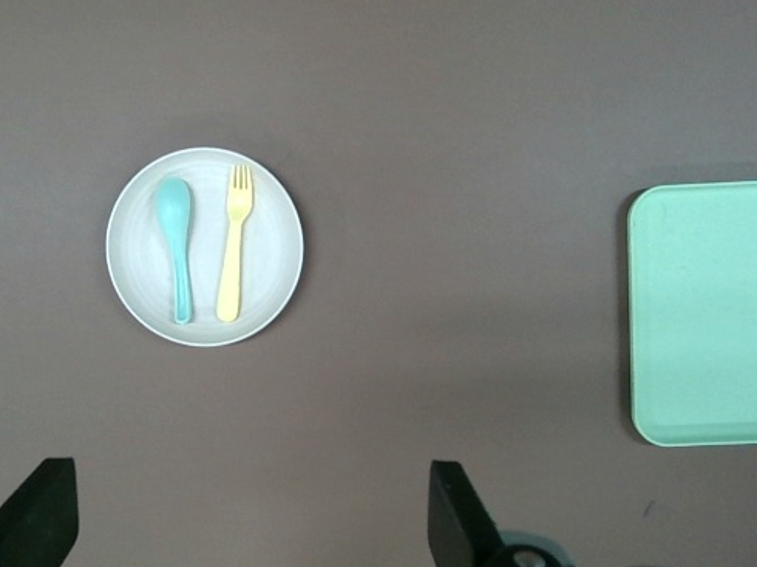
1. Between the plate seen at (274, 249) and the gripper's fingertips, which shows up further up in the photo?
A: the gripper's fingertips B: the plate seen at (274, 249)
B
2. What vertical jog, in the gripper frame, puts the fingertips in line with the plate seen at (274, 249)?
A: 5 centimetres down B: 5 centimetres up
B
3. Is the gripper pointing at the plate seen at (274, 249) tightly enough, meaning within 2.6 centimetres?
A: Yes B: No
B
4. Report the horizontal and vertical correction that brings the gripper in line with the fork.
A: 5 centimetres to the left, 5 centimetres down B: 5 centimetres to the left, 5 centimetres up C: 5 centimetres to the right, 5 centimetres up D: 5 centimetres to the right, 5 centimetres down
B
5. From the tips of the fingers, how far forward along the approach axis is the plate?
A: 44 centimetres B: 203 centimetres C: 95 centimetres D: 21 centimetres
A
